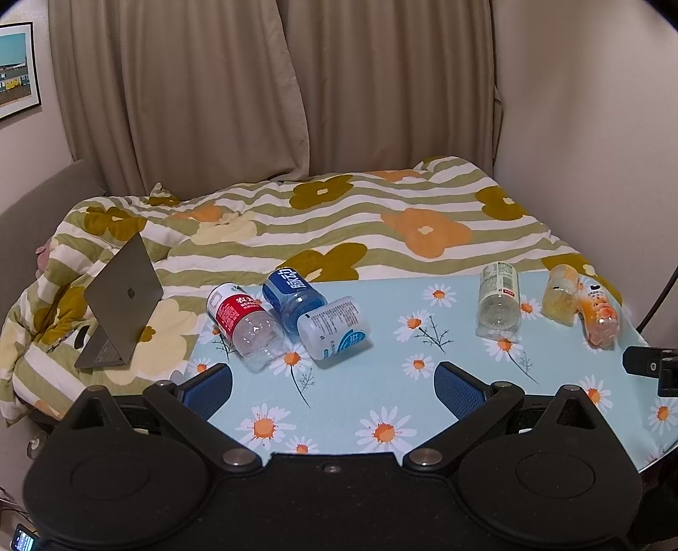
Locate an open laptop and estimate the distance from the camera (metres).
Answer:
(123,301), 0.620 metres

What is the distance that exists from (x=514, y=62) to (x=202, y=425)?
1507mm

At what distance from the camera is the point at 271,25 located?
34.75 inches

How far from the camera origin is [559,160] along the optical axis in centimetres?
85.4

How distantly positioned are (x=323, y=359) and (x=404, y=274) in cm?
43.8

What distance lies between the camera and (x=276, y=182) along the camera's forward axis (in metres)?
1.310

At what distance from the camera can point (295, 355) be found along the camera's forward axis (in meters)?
0.392

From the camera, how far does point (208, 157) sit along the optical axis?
4.305ft

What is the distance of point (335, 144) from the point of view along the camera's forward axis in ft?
4.454

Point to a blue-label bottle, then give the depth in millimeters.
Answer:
(295, 297), 391 millimeters

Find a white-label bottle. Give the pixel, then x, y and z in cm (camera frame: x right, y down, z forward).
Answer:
[335,333], at (0.4, 4.4, 35.5)

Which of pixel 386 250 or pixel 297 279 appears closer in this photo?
pixel 297 279

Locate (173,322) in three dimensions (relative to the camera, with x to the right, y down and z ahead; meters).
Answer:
(-0.395, 0.071, 0.716)

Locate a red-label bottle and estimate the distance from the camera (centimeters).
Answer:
(244, 324), 36.2 centimeters

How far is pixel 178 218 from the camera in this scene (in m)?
1.014

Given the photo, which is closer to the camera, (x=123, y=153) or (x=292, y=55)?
(x=292, y=55)

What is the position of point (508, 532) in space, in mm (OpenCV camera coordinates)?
(30, 40, 36)

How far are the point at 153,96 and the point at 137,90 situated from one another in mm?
99

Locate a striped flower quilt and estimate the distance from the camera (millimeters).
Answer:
(339, 221), 969 millimeters

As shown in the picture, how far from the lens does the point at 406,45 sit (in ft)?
3.437

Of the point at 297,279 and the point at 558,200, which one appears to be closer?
the point at 297,279

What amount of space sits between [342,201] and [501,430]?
1.044 metres

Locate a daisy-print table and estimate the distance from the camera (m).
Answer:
(382, 394), 0.340 m
